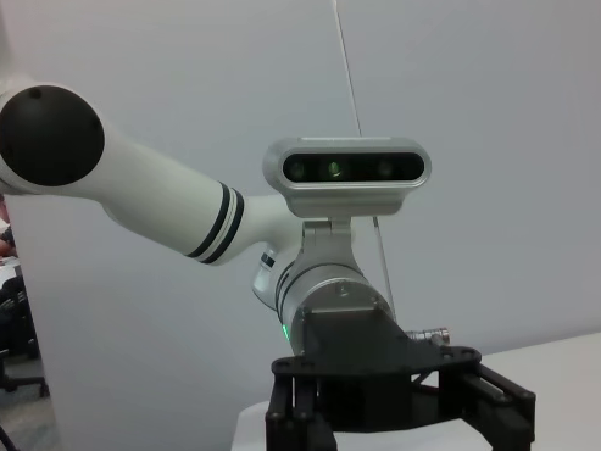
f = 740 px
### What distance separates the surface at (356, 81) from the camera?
830 millimeters

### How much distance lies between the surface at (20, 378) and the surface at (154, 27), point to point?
3870 millimeters

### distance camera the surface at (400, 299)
866 millimeters

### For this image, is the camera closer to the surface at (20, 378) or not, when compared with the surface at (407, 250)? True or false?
false

